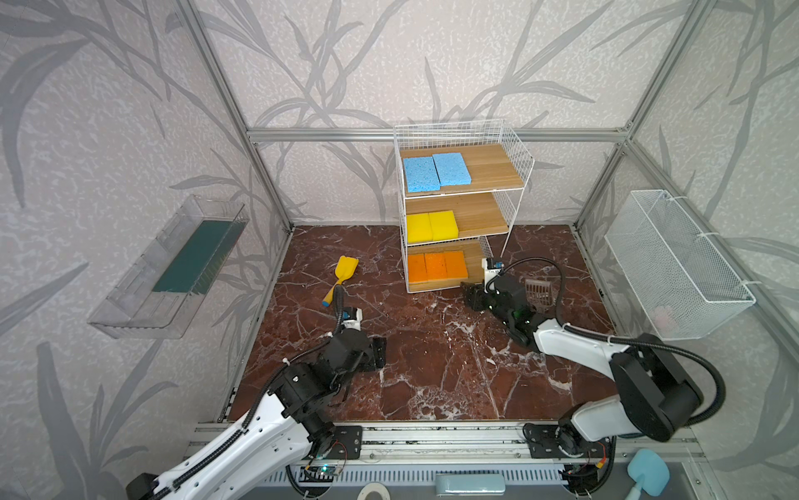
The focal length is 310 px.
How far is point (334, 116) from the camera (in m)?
0.942
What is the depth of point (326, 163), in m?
1.068
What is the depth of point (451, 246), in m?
1.157
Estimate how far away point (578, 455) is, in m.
0.723
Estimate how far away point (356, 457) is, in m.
0.729
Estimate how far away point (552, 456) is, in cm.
73.2
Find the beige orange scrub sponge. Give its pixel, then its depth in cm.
(421, 266), 106.8 cm
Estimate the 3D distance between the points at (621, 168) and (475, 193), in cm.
63.7
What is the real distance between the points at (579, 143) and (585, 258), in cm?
42.1
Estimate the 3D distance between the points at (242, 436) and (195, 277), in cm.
32.9
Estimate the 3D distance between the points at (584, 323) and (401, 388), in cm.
59.6
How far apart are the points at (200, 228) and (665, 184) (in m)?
1.227
